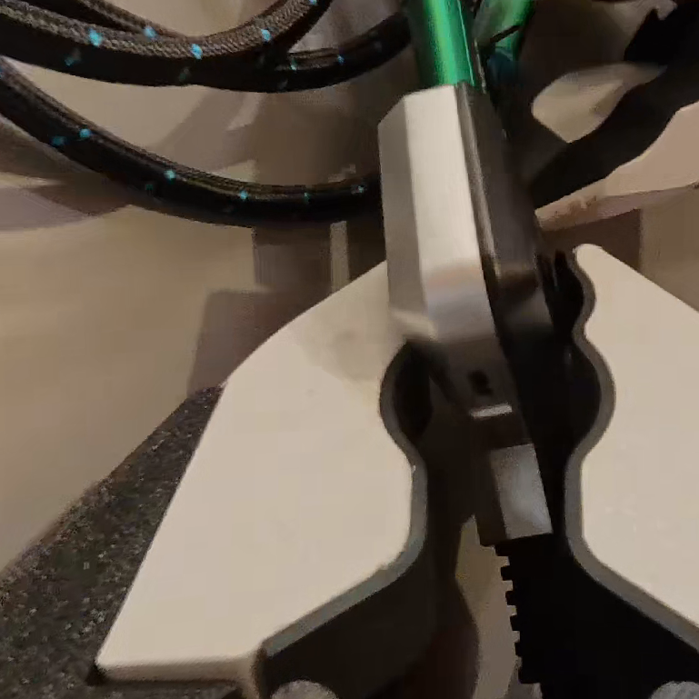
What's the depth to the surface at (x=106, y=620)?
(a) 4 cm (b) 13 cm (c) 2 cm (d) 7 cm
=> d
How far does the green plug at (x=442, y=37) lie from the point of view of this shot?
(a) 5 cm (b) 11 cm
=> b
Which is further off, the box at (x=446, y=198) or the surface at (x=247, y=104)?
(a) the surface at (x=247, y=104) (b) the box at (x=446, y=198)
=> a
